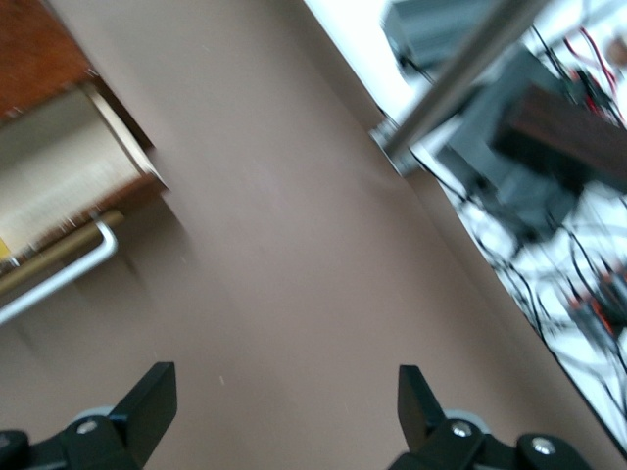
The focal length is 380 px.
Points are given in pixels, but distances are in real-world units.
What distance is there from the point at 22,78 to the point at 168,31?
0.987 feet

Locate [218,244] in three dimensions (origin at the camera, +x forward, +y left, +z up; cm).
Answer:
(58.7, 15.0, -1.2)

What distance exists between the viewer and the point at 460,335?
2.014 feet

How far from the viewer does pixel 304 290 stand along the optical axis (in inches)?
23.37

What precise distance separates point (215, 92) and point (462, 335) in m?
0.568

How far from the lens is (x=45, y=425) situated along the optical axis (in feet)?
1.719

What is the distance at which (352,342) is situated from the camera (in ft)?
1.940

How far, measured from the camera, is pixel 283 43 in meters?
0.650

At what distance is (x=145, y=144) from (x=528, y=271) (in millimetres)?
614

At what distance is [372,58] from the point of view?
541 millimetres

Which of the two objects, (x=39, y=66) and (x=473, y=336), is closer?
(x=39, y=66)

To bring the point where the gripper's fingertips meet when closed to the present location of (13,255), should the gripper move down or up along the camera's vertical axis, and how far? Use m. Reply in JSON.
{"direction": "up", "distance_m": 0.041}

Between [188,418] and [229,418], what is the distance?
0.059 metres

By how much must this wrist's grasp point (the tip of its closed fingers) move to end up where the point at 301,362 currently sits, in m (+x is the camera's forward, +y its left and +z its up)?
(0.414, 0.012, -0.133)

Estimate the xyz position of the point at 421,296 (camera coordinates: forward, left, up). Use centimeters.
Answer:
(61.6, -17.2, -9.7)

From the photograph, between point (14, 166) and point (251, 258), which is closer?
point (14, 166)

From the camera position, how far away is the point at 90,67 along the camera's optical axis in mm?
406

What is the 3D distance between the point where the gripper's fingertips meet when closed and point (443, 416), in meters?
0.070

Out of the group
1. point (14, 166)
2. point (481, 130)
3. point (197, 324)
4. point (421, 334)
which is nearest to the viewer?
point (14, 166)

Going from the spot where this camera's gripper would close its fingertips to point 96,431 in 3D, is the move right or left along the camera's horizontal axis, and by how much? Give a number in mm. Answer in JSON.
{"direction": "left", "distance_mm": 50}

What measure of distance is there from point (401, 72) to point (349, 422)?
1.725ft

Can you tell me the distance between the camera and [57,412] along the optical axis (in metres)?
0.528

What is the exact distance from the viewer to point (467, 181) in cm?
55.5

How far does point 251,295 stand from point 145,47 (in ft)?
1.453

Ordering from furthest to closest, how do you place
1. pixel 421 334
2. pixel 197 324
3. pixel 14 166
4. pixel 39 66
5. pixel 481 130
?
1. pixel 421 334
2. pixel 197 324
3. pixel 481 130
4. pixel 14 166
5. pixel 39 66

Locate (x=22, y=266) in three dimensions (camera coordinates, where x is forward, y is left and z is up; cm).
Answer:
(39.7, 31.1, -3.2)

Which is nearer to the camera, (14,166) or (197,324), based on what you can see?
(14,166)
